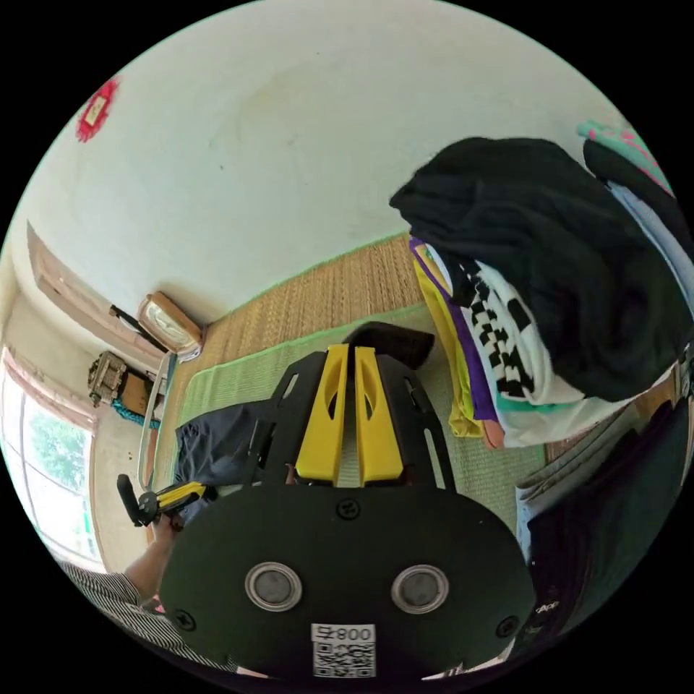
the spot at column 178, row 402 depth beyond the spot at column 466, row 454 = 567 mm
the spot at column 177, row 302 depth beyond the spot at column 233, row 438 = 285 mm
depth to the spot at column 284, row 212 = 488 mm
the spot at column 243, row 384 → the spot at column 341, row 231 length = 568 mm
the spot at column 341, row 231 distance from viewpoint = 555 mm
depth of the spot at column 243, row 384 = 594 mm
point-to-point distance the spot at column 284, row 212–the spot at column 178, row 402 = 1052 mm
